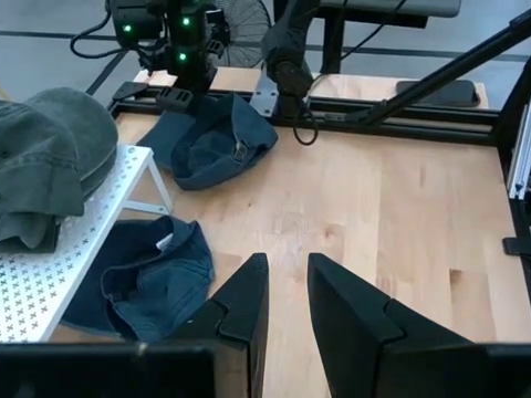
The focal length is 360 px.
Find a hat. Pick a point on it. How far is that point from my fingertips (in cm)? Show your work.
Where the fingertips would meet: pixel (284, 265), depth ~ 11.0 cm
Hat: pixel (7, 161), depth ~ 35.5 cm
Forward = object depth - fingertip depth = 35.5 - 11.0 = 24.5 cm
Right of the fingertips ~ -25.5 cm
Down from the fingertips ~ -6.0 cm
Total distance = sqrt(forward**2 + right**2 + down**2) = sqrt(24.5**2 + (-25.5)**2 + (-6.0)**2) = 35.9 cm
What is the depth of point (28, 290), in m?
0.366
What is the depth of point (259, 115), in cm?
62.3
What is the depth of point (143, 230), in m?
0.517
